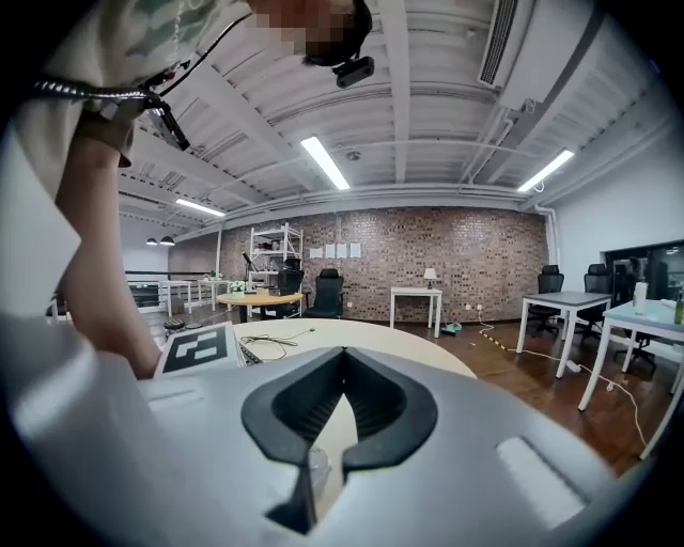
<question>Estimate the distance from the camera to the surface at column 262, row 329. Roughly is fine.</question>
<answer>around 69 centimeters</answer>
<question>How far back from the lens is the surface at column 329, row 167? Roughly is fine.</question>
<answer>around 185 centimeters</answer>
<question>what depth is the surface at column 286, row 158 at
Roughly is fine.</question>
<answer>around 203 centimeters</answer>
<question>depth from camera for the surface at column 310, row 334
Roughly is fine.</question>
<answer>around 68 centimeters</answer>
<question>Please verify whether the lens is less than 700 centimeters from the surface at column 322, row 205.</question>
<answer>yep</answer>
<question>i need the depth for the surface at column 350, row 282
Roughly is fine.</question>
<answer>around 325 centimeters</answer>
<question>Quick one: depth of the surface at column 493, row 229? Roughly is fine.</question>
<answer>around 250 centimeters</answer>
